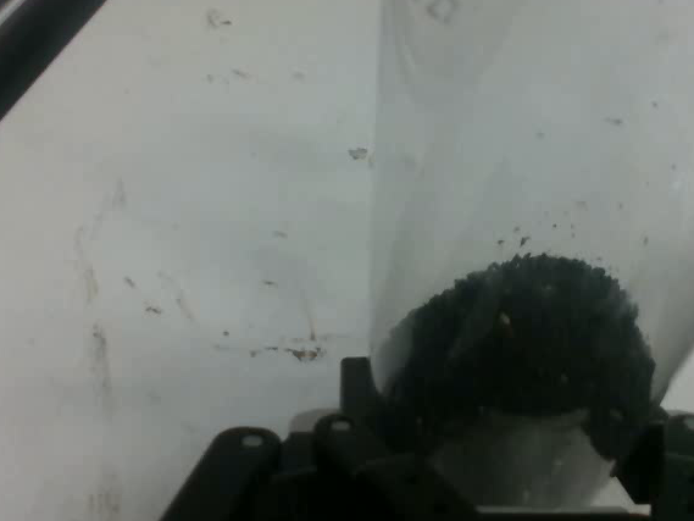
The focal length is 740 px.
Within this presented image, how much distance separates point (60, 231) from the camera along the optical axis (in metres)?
0.269

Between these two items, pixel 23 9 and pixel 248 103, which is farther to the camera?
pixel 23 9

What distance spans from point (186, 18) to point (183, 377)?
8.00 inches

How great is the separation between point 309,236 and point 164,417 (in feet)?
0.275

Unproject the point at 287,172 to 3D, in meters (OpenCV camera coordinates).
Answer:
(-0.024, -0.035, 0.291)

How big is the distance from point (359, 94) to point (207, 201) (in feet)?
0.292

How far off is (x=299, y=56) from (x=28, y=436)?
20.4 centimetres

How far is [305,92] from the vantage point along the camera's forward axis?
32.5cm

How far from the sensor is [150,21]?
35.8 cm

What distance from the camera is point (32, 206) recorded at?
10.89 inches

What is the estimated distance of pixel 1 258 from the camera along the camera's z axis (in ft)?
0.854

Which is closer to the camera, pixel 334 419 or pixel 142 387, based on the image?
pixel 334 419

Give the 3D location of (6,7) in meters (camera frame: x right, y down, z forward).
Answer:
(-0.228, -0.170, 0.502)

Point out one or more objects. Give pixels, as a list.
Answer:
- jar [551,150]

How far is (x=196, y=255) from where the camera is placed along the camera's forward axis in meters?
0.262

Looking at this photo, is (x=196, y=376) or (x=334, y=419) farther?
(x=196, y=376)

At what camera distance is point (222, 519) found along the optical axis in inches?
4.15

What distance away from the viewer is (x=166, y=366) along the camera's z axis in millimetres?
232
